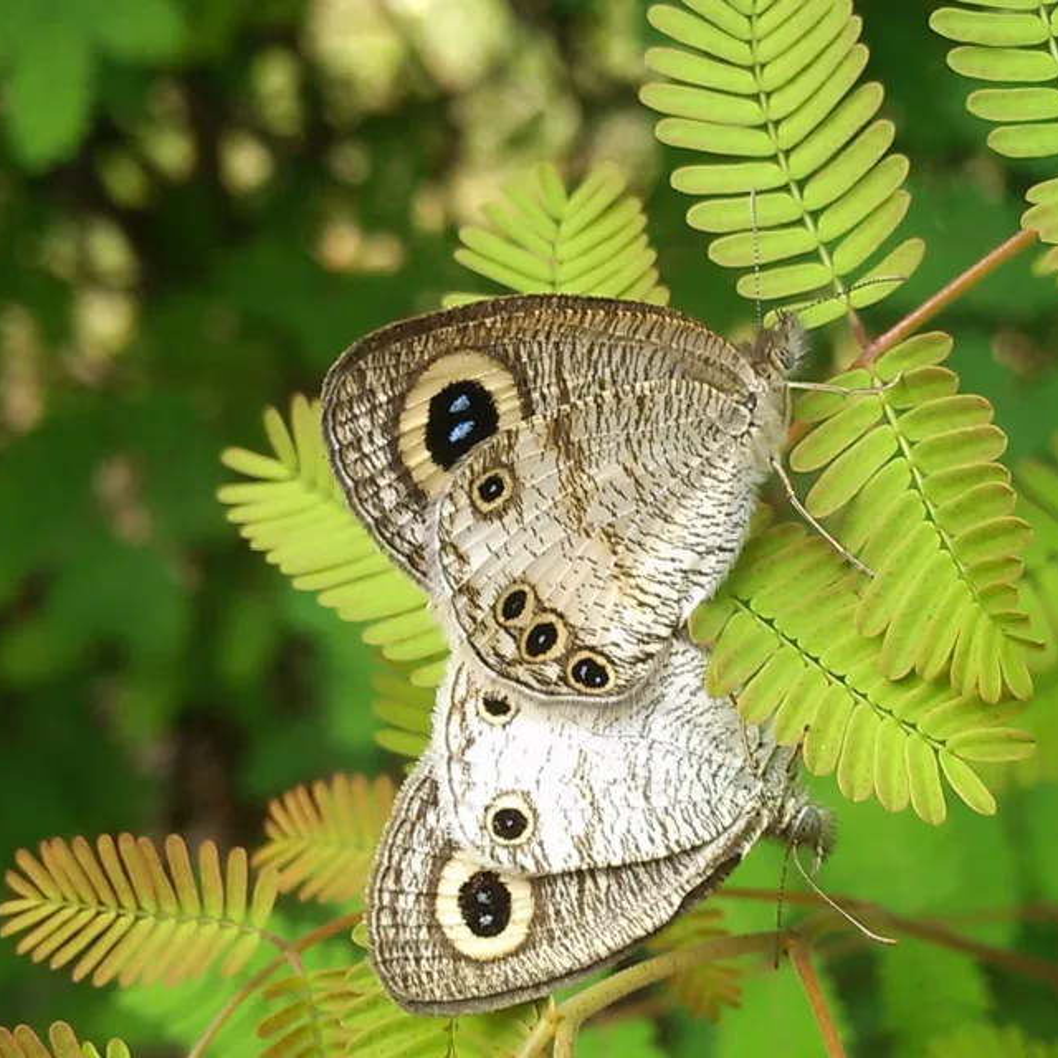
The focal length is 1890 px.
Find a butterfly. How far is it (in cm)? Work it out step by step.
Position in the image: (559, 475)
Edges: (333, 465), (762, 481)
Apparent size = sqrt((762 - 333)^2 + (481 - 465)^2) = 429 px
Actual size: about 2.0 cm
Distance = focal length * actual size / apparent size = 1890 * 2.0 / 429 = 8.8 cm
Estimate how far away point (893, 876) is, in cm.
11.1
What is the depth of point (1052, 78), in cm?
8.6
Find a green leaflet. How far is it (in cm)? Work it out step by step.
Position in the image: (924, 519)
Edges: (878, 361), (982, 700)
Apparent size = sqrt((982 - 878)^2 + (700 - 361)^2) = 355 px
Actual size: about 1.5 cm
Distance = focal length * actual size / apparent size = 1890 * 1.5 / 355 = 8.0 cm
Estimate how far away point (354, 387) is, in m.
0.09
